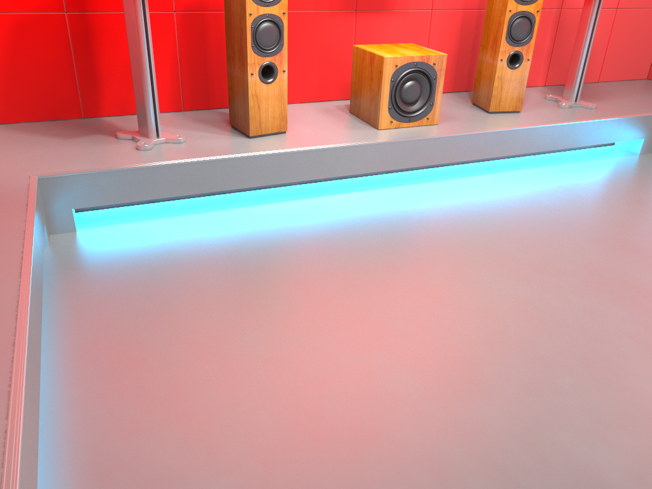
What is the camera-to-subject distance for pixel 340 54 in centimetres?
325

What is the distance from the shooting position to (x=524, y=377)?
162cm

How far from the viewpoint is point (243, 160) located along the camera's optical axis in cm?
246

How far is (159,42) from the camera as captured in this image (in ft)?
9.35

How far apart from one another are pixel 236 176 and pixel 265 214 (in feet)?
0.69

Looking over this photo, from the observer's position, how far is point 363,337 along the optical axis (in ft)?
5.77

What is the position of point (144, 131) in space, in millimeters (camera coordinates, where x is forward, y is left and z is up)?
(2568, 827, 514)

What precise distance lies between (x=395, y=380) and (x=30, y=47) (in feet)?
7.55

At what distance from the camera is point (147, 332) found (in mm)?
1743

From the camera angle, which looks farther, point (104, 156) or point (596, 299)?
point (104, 156)

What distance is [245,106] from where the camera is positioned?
8.61 ft

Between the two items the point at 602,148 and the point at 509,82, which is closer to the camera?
the point at 509,82

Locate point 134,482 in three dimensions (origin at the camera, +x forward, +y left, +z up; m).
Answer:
(1.26, 0.43, -0.53)

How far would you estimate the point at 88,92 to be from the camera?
282 centimetres

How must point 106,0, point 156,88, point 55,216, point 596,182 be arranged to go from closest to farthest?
point 55,216 < point 156,88 < point 106,0 < point 596,182

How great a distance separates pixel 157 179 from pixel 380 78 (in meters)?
1.18

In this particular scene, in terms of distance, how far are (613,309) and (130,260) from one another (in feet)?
5.71

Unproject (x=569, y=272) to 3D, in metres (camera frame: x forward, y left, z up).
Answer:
(2.16, -0.93, -0.11)

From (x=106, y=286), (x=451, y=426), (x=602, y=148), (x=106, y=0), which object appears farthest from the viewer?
(x=602, y=148)

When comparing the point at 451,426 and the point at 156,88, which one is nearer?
the point at 451,426

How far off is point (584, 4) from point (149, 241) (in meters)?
2.80

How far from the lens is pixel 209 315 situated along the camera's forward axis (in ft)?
6.01

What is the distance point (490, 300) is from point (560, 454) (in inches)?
26.5
